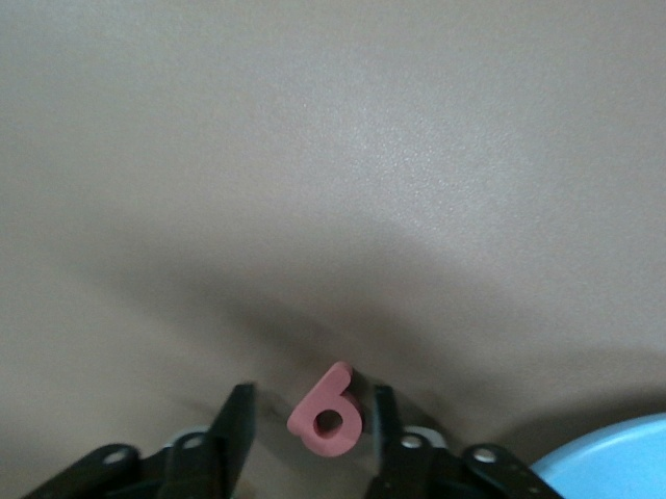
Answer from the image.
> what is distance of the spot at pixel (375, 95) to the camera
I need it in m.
0.147 m
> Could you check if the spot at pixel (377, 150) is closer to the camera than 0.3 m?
Yep
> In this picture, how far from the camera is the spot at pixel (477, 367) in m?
0.151 m
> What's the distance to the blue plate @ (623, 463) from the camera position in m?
0.140 m
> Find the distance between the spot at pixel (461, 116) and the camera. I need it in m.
0.145 m
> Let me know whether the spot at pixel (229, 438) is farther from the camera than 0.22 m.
Nope
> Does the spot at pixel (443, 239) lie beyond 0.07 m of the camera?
Yep
